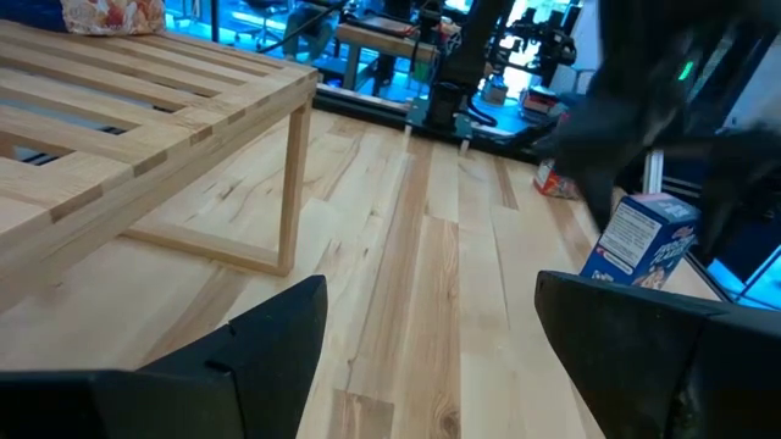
[request] how much further forward from fingertips to the upright blue box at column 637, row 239
Write numbers in words.
[reply] twenty centimetres
[request] Approach-axis distance from fingertips to the shelf leg, please. Write numbers in words.
[reply] twenty centimetres
[request] sideways offset the upright blue box vs gripper
Write numbers in words.
[reply] nineteen centimetres right
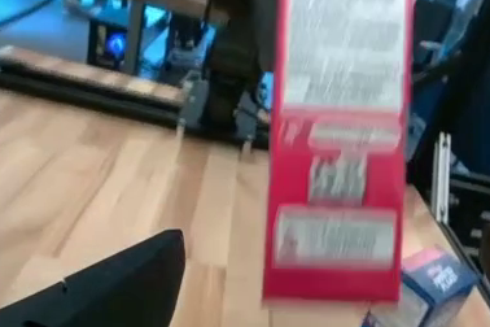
[request] how much further forward from fingertips to the red box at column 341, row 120
Write numbers in words.
[reply] three centimetres
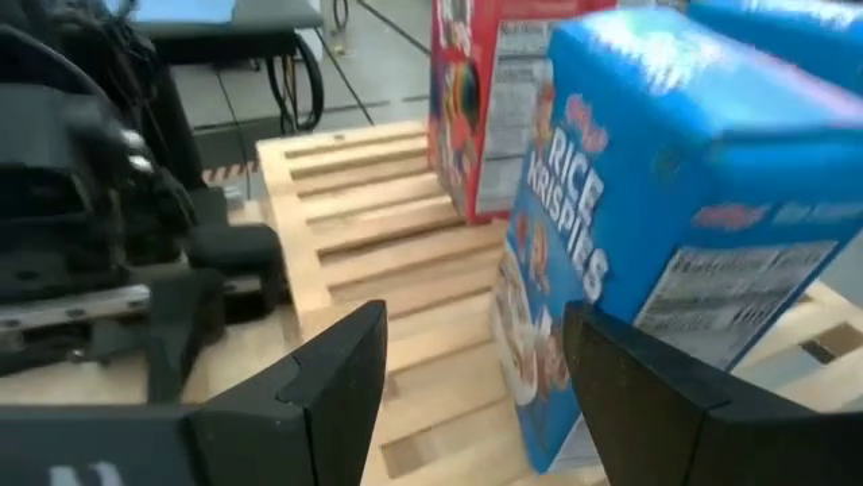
[request] how much further forward from fingertips to the red box at column 480, row 93
Write numbers in words.
[reply] eleven centimetres
